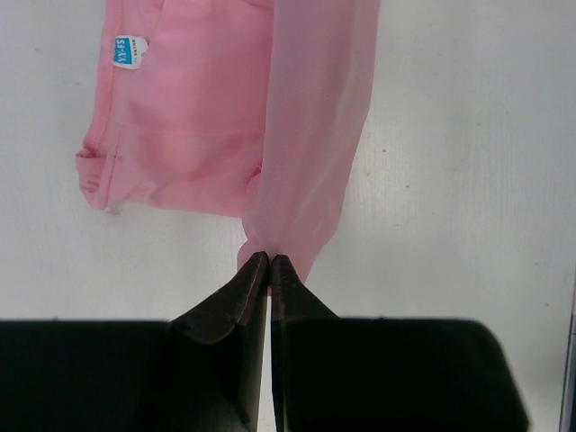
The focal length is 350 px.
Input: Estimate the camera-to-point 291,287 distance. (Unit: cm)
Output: 10.4 cm
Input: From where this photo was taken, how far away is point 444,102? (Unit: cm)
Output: 30.9 cm
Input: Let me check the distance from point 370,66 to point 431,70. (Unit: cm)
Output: 5.5 cm
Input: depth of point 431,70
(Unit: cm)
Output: 30.3 cm
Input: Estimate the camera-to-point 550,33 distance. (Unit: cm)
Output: 30.0 cm
